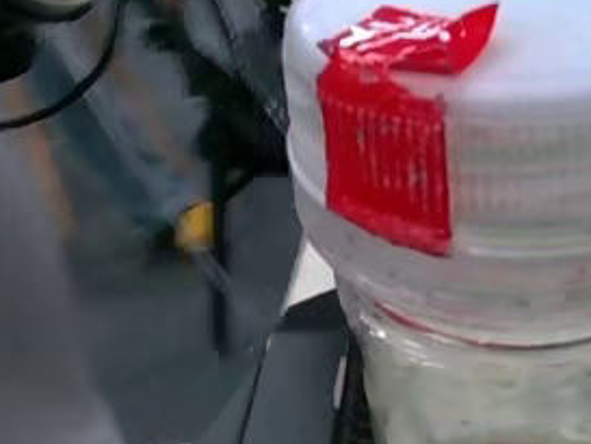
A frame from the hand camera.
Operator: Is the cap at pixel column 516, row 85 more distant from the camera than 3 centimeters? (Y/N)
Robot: Y.
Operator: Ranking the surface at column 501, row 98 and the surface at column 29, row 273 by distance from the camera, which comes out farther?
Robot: The surface at column 29, row 273.
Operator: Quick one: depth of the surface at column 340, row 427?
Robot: Roughly 6.5 centimeters.
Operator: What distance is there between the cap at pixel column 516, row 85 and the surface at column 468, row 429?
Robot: Roughly 3.3 centimeters.
